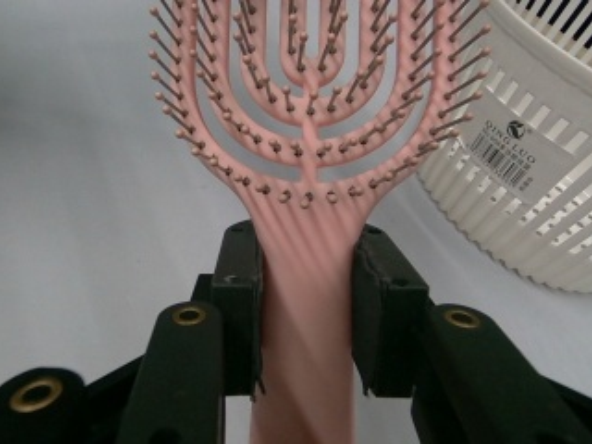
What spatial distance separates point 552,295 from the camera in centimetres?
21.3

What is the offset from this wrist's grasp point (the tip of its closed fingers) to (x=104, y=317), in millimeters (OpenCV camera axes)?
(-82, 35, 55)

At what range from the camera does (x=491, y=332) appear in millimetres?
67

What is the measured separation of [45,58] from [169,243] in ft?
0.58

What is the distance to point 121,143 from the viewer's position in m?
0.23

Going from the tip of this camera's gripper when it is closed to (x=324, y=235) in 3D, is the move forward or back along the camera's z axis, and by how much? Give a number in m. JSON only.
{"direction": "back", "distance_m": 0.032}

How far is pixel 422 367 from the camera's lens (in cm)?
7.2

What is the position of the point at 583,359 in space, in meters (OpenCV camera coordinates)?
(0.131, 0.063, 0.195)

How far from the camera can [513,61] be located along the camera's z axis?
165 millimetres

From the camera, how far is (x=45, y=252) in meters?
0.18

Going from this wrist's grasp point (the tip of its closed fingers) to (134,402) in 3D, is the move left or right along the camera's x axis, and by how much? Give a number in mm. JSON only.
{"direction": "left", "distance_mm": 19}

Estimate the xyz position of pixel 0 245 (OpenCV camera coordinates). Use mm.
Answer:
(-139, 11, 178)

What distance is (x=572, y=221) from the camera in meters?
0.18

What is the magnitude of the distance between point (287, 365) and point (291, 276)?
0.02 m

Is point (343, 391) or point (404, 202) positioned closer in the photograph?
point (343, 391)

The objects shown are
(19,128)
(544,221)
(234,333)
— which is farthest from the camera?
(19,128)

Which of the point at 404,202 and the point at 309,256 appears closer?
the point at 309,256

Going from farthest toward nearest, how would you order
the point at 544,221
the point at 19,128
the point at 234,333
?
the point at 19,128, the point at 544,221, the point at 234,333

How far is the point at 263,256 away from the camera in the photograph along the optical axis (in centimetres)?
8.5

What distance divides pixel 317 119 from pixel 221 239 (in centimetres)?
13.3

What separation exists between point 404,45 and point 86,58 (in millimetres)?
264

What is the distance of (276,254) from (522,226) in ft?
0.51

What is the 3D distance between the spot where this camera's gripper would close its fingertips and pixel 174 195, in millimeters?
119

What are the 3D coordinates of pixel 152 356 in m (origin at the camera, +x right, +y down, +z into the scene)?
(-0.021, 0.020, 0.058)

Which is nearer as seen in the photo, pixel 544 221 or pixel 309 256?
pixel 309 256

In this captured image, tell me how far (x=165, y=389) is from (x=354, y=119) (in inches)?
9.32

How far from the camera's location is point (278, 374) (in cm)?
8.6
